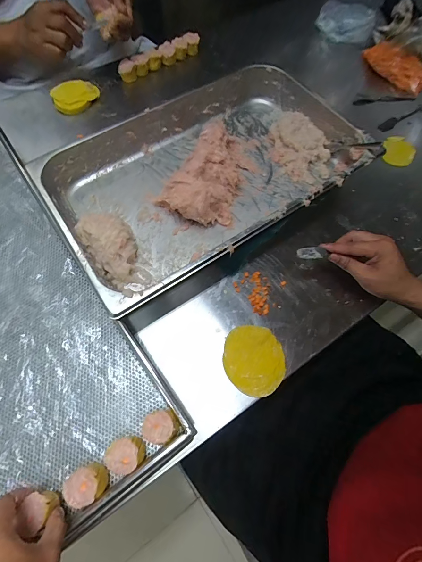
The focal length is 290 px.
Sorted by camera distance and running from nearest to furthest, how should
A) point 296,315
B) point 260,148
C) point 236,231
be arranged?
1. point 296,315
2. point 236,231
3. point 260,148

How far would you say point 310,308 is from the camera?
0.460m

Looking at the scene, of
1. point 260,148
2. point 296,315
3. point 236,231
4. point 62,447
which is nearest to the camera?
point 62,447

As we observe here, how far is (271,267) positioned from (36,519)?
431mm

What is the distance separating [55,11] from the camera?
0.558 meters

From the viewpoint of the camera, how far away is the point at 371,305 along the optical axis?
46.3cm

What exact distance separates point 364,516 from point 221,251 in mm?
327

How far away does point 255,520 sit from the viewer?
15.52 inches

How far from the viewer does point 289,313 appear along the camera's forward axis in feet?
1.494

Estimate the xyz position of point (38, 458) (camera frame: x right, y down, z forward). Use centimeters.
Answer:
(-20.9, 21.4, 35.6)

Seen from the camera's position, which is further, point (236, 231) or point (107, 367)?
point (236, 231)

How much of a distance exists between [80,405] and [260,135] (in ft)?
1.923

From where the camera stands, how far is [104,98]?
0.662 m

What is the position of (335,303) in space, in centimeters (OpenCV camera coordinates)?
(19.8, 3.6, 46.6)

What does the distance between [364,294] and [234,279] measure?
209mm

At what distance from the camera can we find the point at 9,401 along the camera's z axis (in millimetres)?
380

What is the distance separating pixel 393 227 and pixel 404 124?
29.3 centimetres

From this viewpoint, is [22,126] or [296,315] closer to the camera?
[296,315]

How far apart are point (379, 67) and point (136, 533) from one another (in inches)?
66.64

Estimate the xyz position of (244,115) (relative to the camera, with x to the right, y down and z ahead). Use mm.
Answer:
(73, -359, 640)

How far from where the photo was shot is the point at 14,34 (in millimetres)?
588

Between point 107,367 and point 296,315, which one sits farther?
point 296,315

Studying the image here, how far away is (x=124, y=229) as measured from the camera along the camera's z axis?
471 mm
